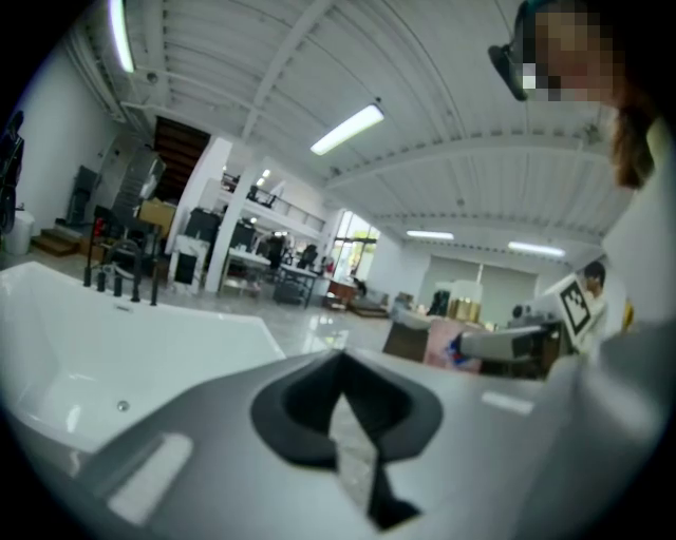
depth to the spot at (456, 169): 1.8 m.
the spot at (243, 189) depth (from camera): 2.3 m.
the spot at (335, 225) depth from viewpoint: 6.2 m.
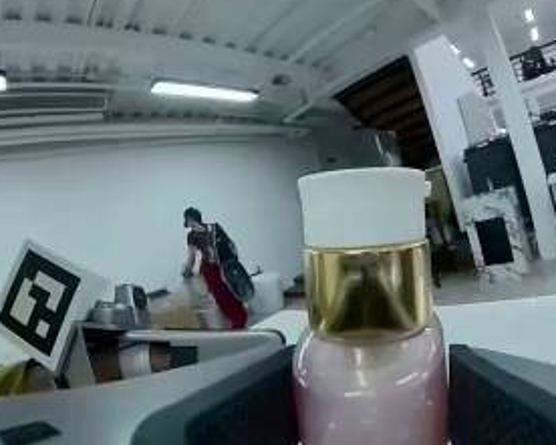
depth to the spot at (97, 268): 3.4 m.
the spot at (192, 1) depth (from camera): 2.1 m.
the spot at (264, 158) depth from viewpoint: 5.0 m.
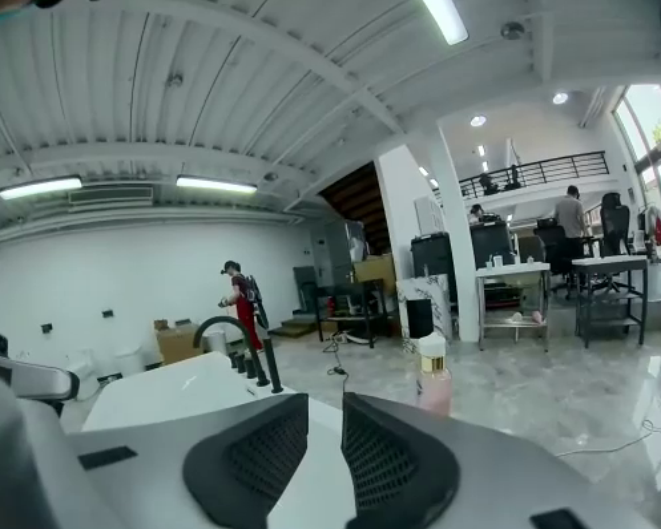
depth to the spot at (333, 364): 2.0 m.
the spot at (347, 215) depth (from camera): 4.4 m.
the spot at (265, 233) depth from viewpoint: 4.5 m.
